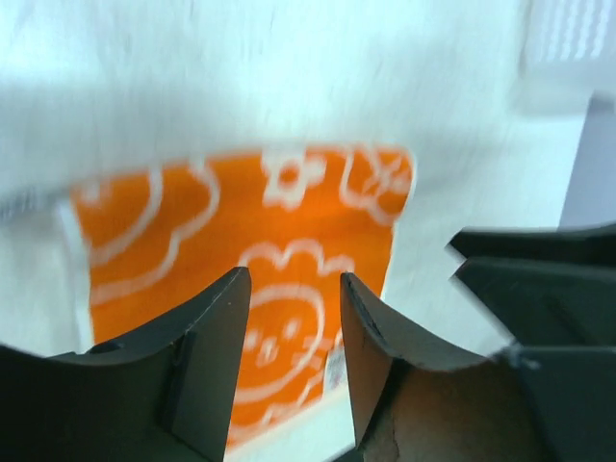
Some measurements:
From where this photo was taken, how far away is the surface at [51, 213] in inches? Digits only.
Answer: 7.2
How far does the surface at [244, 145] lie from the point of view of this shot in inches? Digits only.
Answer: 9.3
is the camera less than 30 in away from the surface at [583, 112]
Answer: Yes.
How far is the surface at [521, 118] from me, looking through this camera in inches? Digits only.
Answer: 17.2
Depth of the surface at [340, 239] from the viewer in inches? Digits only.
Answer: 11.7
